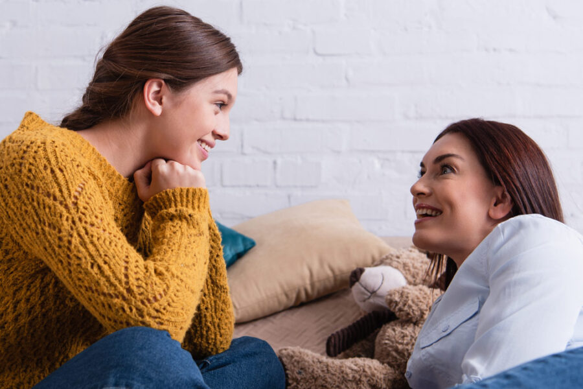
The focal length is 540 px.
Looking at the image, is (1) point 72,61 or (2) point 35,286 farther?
(1) point 72,61

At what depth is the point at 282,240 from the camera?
1.58 metres

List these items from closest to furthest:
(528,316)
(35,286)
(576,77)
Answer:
1. (528,316)
2. (35,286)
3. (576,77)

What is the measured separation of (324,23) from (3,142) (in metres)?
1.21

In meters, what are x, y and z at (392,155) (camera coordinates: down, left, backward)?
(-0.13, -0.34, -1.86)

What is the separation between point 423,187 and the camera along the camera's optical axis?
3.48 feet

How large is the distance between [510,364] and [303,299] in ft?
2.81

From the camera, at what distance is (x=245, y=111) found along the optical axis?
6.15ft

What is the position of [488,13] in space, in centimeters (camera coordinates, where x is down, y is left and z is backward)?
(-60, -65, -179)

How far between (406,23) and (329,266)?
2.87 feet

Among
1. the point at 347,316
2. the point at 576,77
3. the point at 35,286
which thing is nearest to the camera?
the point at 35,286

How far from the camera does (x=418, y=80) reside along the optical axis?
71.8 inches

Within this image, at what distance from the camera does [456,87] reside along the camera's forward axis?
5.98 ft

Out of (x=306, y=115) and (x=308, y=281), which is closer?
(x=308, y=281)

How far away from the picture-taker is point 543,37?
5.88ft

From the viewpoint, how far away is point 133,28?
1.04 meters

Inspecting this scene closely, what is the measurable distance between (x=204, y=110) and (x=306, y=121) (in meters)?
0.87

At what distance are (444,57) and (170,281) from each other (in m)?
1.36

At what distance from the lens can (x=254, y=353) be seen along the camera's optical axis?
3.55 ft

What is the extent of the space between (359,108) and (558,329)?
1.25 m

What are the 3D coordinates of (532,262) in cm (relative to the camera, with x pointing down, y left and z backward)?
(9, -33, -75)

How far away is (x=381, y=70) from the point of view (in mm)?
1832

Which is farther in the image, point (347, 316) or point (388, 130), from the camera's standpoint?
point (388, 130)
